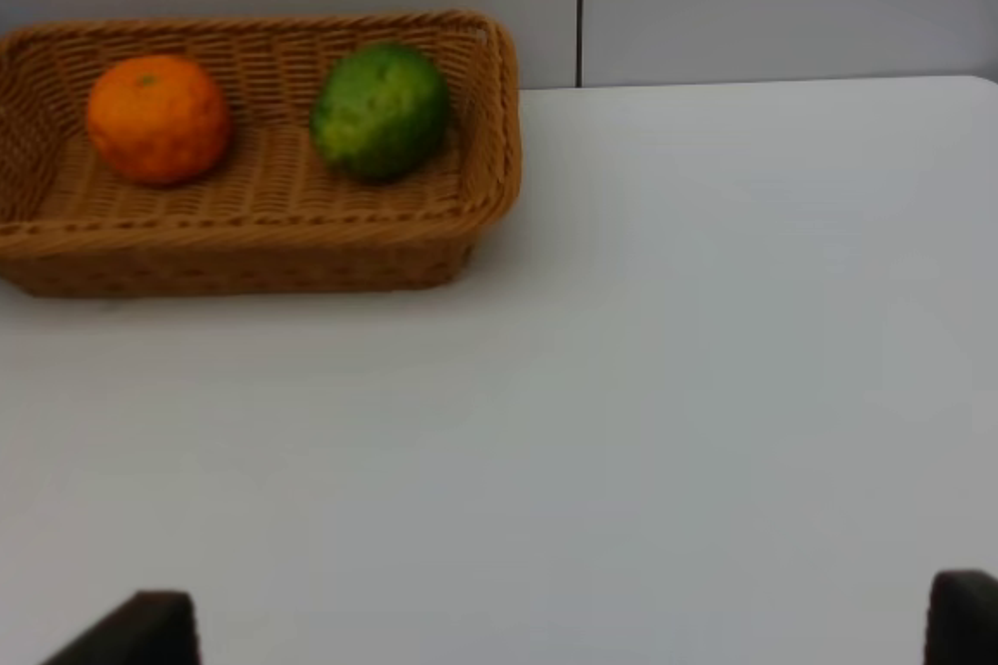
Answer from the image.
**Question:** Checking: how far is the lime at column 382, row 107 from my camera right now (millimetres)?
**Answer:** 559 millimetres

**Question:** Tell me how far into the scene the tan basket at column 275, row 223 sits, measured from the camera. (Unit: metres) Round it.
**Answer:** 0.49 metres

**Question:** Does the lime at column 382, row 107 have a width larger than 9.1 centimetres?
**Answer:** no

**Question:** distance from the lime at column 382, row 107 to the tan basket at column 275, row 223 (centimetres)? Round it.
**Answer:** 11 centimetres

